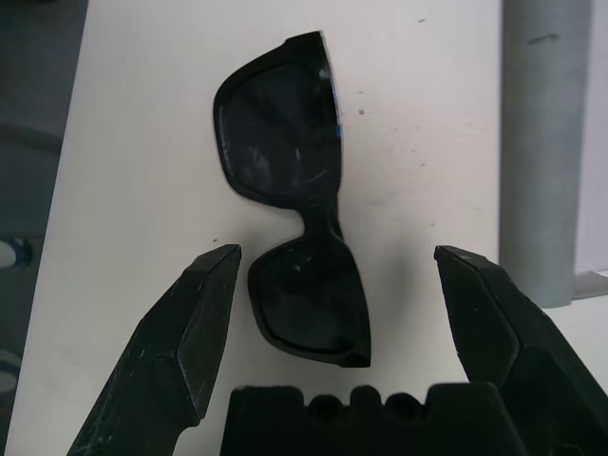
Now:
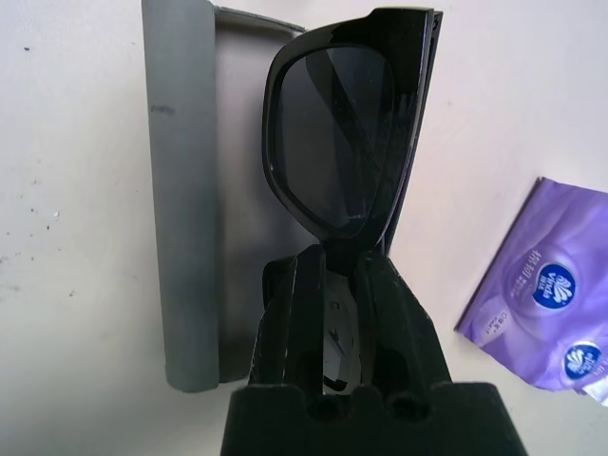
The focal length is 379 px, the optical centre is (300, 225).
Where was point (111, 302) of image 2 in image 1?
[463, 232]
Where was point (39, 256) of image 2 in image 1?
[418, 190]
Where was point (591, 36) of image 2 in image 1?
out of view
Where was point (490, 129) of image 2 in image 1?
out of view
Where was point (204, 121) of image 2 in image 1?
[585, 45]
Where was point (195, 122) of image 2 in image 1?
[577, 47]
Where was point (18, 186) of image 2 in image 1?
[412, 131]
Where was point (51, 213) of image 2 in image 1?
[430, 152]
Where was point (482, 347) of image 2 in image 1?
out of view
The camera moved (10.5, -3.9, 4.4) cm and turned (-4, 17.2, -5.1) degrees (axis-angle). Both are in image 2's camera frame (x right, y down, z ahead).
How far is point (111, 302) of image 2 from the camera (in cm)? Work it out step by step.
Same point in image 1: (463, 232)
Lens distortion: small
Without the rotation = (463, 232) rotated by (4, -17.2, 5.1) degrees = (340, 214)
Parallax in x = 340 − 111 = 229 px
Pixels from centre = 340 − 300 = 40 px
Depth = (focal length × move right − pixels from centre × move ahead) ÷ parallax = (379 × 10.5 − 40 × 4.4) ÷ 229 = (3979.5 − 176) ÷ 229 = 3803.5 ÷ 229 = 16.6 cm
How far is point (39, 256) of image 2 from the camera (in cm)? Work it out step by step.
Same point in image 1: (418, 190)
Lens distortion: small
Without the rotation = (418, 190) rotated by (4, -17.2, 5.1) degrees = (305, 171)
Parallax in x = 305 − 39 = 266 px
Pixels from centre = 305 − 300 = 5 px
Depth = (focal length × move right − pixels from centre × move ahead) ÷ parallax = (379 × 10.5 − 5 × 4.4) ÷ 266 = (3979.5 − 22) ÷ 266 = 3957.5 ÷ 266 = 14.9 cm
